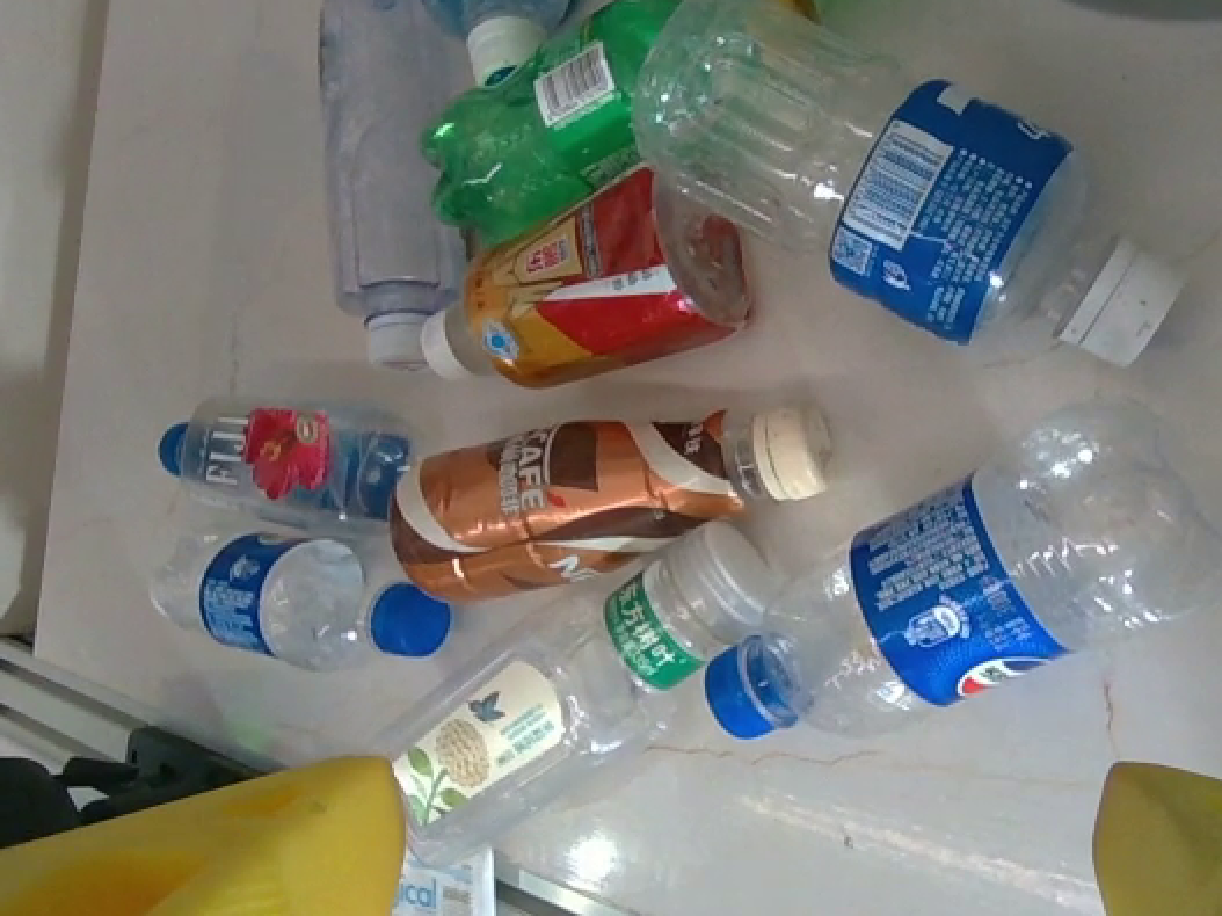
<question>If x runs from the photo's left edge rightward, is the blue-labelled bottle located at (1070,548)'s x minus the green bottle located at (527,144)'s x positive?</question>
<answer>yes</answer>
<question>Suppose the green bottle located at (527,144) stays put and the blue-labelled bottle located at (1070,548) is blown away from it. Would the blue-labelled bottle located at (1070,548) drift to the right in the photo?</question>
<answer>yes</answer>
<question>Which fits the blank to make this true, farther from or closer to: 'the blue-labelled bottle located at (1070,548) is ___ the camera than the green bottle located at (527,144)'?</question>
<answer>closer to</answer>
